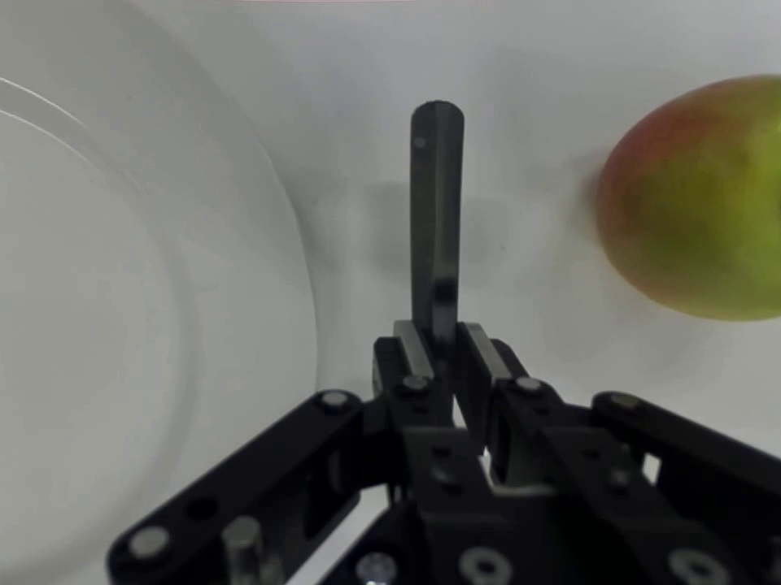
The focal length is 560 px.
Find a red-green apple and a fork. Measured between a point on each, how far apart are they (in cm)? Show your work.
Red-green apple: at (721, 203), depth ≈ 14.0 cm
Fork: at (438, 194), depth ≈ 15.9 cm
Gap in the image plane ≈ 6.8 cm
Depth gap = 15.9 - 14.0 = 1.9 cm
Straight-line distance = √(gap in the image plane² + depth gap²) = √(6.8² + 1.9²) = 7.1 cm
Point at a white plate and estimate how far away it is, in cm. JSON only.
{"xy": [252, 267], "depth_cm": 17.8}
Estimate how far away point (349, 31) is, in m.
0.191
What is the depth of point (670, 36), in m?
0.196
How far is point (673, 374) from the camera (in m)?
0.211
